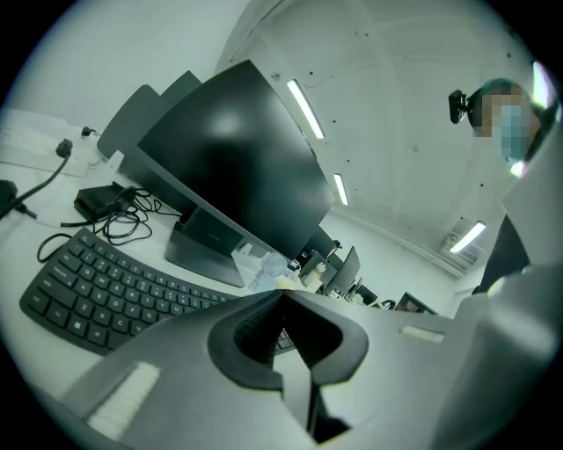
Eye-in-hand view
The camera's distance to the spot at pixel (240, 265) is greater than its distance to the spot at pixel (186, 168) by 24.2 centimetres.
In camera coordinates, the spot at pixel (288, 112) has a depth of 27.7 centimetres.
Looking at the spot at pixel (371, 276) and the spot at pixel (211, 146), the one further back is the spot at pixel (371, 276).
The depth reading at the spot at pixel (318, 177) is 41.4 centimetres.
